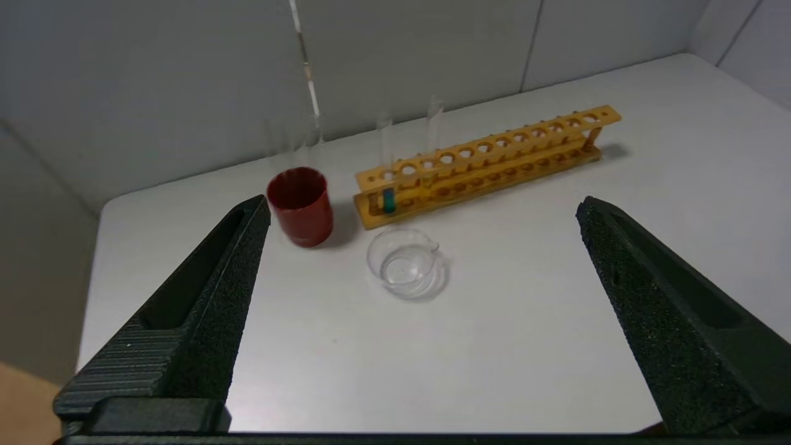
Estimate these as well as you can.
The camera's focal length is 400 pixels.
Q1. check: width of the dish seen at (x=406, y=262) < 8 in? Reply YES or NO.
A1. YES

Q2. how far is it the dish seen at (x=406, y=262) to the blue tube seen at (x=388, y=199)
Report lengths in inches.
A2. 3.8

